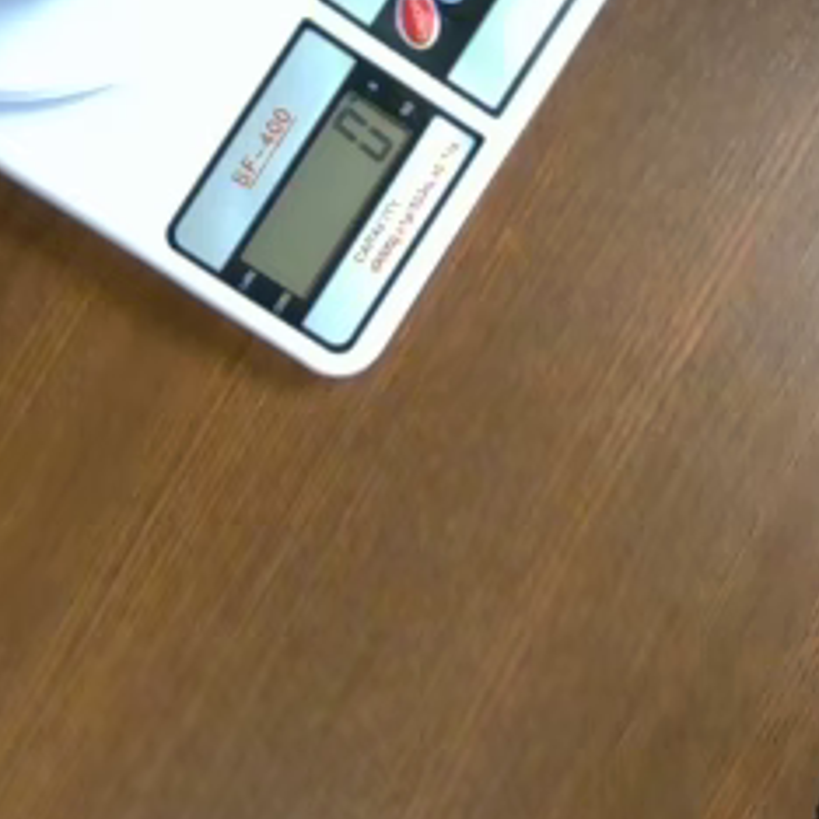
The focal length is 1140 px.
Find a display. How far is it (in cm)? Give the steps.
Position in the image: (351, 155)
Opposite edges: (273, 278), (381, 110)
Size in the image = √((381 − 273)² + (278 − 110)²) = 200 px
True size ≈ 5.1 cm
Depth = focal length × true size ÷ size in the image = 1140 × 5.1 ÷ 200 = 29.1 cm
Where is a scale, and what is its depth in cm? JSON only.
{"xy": [257, 96], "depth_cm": 28.9}
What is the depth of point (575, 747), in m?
0.300
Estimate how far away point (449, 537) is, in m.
0.304
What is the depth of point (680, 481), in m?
0.303
